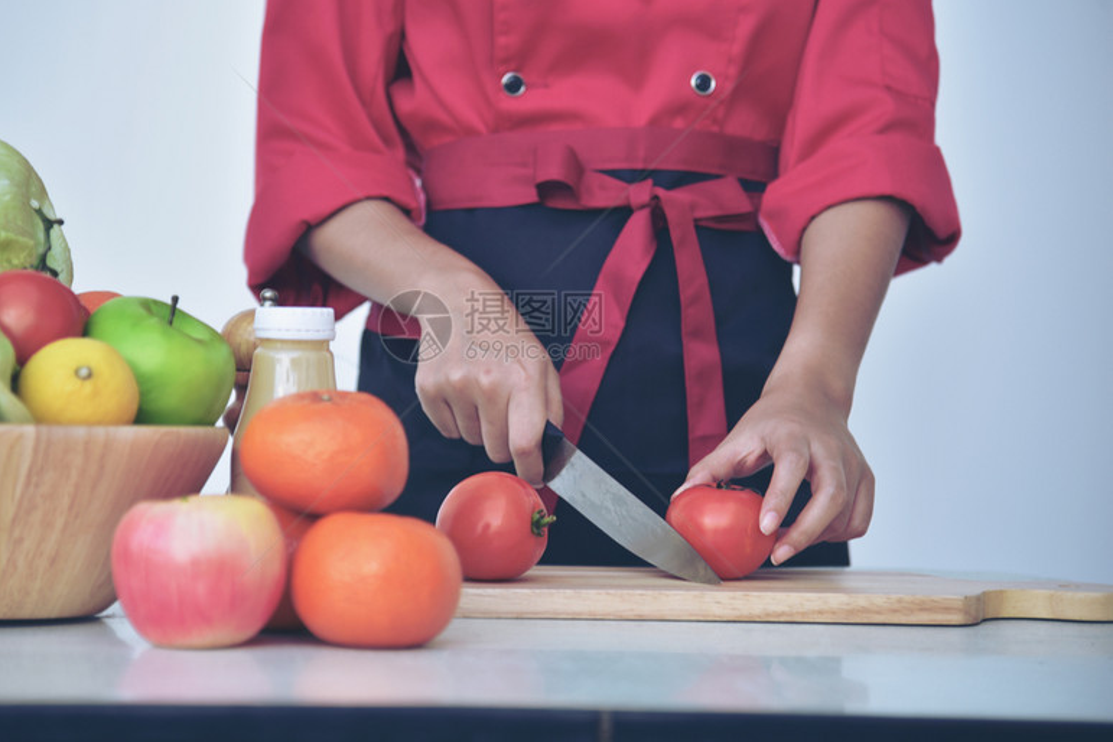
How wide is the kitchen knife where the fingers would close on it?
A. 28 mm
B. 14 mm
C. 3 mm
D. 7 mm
A
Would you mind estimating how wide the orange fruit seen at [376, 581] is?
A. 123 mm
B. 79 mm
B
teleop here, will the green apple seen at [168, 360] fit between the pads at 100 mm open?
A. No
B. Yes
B
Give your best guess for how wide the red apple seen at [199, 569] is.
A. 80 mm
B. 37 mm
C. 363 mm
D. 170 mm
A
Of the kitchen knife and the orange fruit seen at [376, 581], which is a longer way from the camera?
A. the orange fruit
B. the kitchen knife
B
